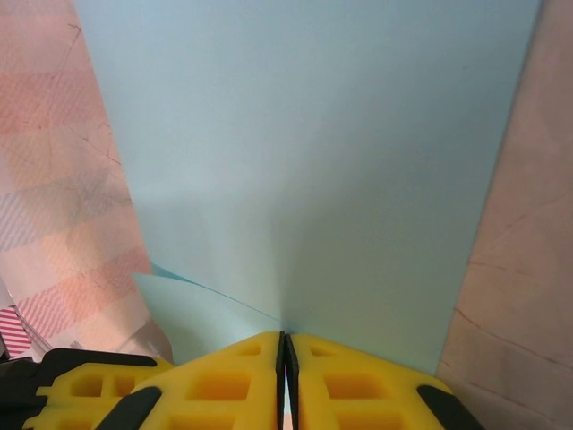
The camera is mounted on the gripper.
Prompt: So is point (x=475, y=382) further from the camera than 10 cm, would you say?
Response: No

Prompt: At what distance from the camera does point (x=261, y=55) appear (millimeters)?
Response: Approximately 63 mm

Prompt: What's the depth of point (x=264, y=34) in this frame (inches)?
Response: Approximately 2.4 in

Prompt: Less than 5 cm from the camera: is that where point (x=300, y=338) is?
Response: No

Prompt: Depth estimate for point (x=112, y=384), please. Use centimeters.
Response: Approximately 12.4 cm

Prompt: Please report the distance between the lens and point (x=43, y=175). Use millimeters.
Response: Approximately 185 mm

